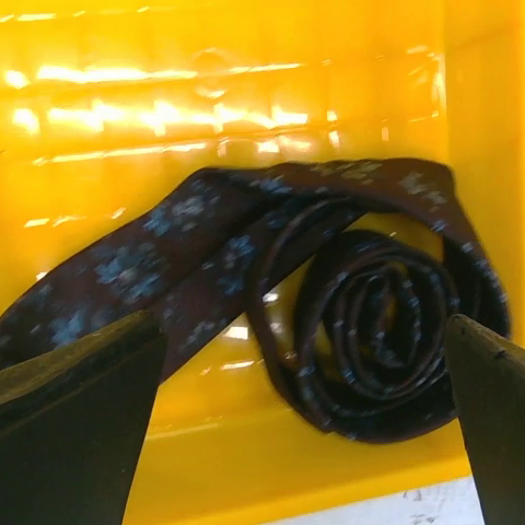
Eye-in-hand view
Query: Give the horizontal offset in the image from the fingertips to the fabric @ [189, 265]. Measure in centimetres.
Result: Should be 5.4cm to the left.
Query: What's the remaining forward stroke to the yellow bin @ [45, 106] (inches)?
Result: 3.8in ahead.
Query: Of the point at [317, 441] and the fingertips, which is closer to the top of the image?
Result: The fingertips are nearer the top of the image than the point at [317, 441].
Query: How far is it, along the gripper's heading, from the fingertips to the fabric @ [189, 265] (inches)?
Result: I'd say 2.2in.
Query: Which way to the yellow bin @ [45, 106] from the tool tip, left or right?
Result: The answer is left.
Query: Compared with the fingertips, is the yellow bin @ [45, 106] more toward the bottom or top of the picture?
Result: The yellow bin @ [45, 106] is closer to the top edge than the fingertips.
